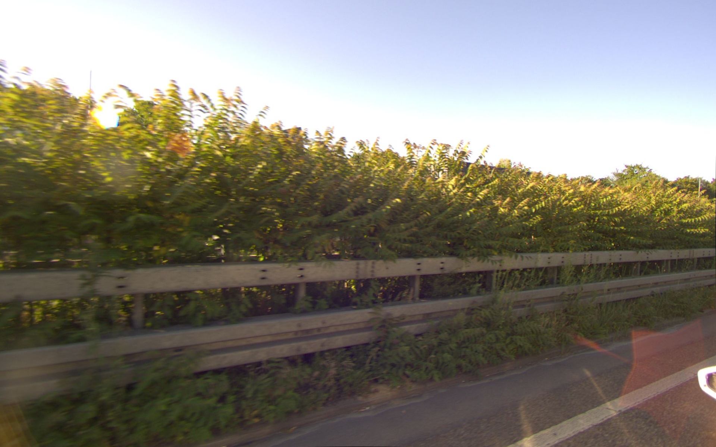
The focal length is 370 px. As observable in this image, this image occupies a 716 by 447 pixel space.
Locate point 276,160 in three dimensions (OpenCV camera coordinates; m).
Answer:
(-0.78, -0.58, 3.40)

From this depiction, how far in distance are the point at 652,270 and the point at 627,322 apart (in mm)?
3194

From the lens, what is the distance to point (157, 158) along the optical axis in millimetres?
2918

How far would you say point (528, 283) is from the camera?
4.72 meters

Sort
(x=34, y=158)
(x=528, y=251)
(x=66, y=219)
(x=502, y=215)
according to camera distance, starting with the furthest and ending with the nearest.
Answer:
(x=528, y=251), (x=502, y=215), (x=34, y=158), (x=66, y=219)

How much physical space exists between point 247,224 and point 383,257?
126cm

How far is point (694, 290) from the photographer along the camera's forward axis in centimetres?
693

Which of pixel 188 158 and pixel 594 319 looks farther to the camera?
pixel 594 319

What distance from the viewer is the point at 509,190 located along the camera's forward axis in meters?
5.52

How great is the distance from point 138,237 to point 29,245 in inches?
24.1

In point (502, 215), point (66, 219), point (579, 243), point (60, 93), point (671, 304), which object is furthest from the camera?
point (671, 304)

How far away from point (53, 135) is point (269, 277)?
5.96 feet

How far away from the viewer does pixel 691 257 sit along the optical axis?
306 inches

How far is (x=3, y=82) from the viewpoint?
234 centimetres

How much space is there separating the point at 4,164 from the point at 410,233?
297 centimetres

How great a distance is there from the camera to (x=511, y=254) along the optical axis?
4580 mm

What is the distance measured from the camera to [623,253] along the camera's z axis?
6102 millimetres

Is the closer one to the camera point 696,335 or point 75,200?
point 75,200

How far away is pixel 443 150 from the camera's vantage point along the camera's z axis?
560 centimetres

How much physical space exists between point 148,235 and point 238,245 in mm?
677

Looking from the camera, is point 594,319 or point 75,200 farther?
point 594,319

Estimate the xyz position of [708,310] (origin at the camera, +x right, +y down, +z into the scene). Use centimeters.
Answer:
(674, 157, 712)

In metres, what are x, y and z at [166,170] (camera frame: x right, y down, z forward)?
(-1.65, -0.46, 3.12)
